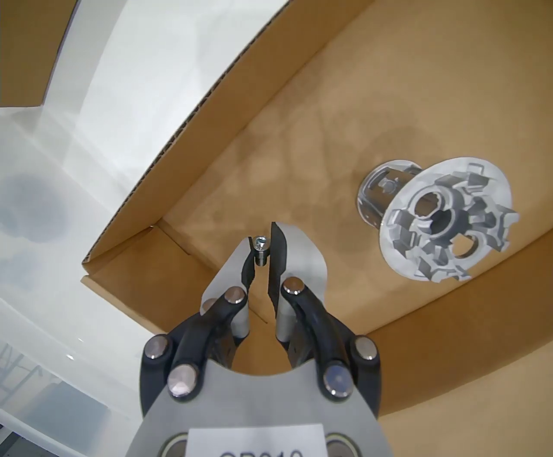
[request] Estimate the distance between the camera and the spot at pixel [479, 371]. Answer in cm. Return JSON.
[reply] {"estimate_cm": 12.2}
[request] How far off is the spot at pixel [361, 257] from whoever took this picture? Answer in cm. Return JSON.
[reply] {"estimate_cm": 16.9}
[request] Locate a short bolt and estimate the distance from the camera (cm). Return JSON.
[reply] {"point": [260, 248], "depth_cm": 11.8}
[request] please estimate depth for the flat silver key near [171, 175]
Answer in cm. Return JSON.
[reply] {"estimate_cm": null}
